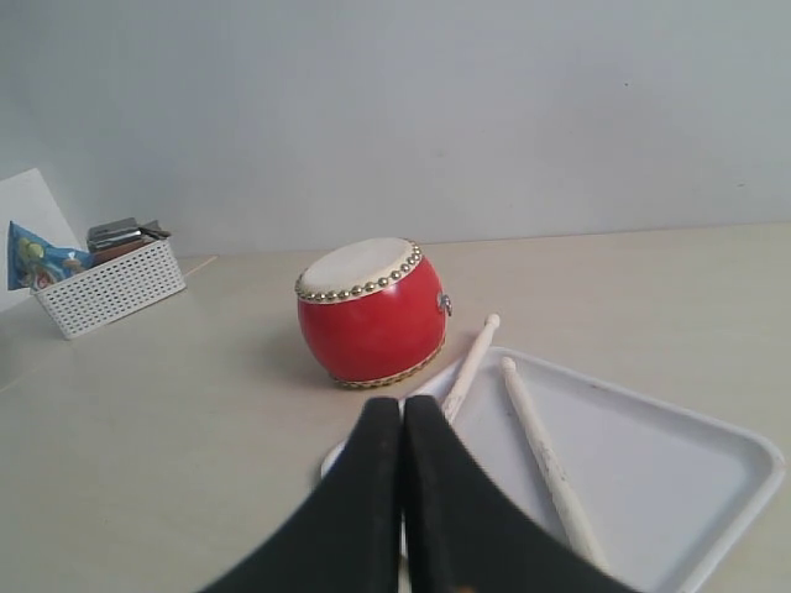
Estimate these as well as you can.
Camera-wise, the blue packet or the drum, which is closer?
1) the drum
2) the blue packet
1) the drum
Would the drum go between two walls 28 centimeters apart?
1) Yes
2) No
1) Yes
How much is the distance from the blue packet at (31, 257) to the drum at (371, 315)?
1) 40.3 centimeters
2) 69.2 centimeters
2) 69.2 centimeters
